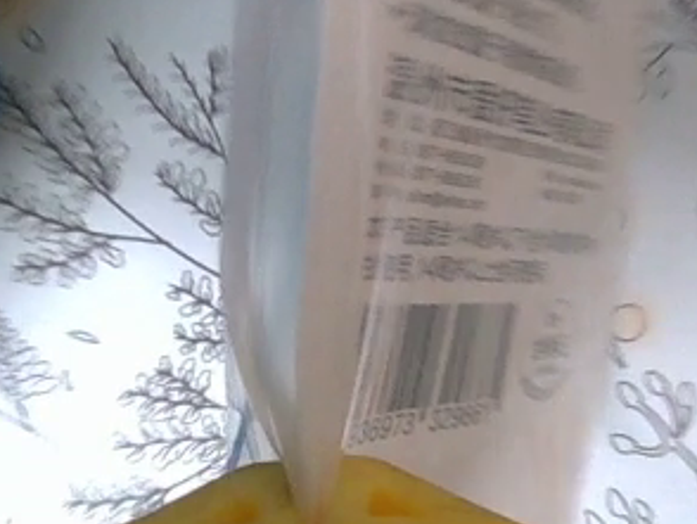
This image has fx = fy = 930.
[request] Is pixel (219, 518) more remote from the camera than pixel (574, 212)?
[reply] No.
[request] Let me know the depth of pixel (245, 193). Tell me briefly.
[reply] The camera is separated from pixel (245, 193) by 156 mm.
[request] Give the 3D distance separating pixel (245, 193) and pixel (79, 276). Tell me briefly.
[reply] The Euclidean distance from pixel (245, 193) to pixel (79, 276) measures 31 mm.
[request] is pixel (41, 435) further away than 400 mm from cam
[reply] No.
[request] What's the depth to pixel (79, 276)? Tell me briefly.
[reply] The distance between the lens and pixel (79, 276) is 156 mm.
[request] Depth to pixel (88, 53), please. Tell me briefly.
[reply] Relative to the camera, pixel (88, 53) sits at a depth of 149 mm.
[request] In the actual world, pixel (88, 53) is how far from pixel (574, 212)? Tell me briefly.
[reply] The 3D distance between pixel (88, 53) and pixel (574, 212) comes to 87 mm.
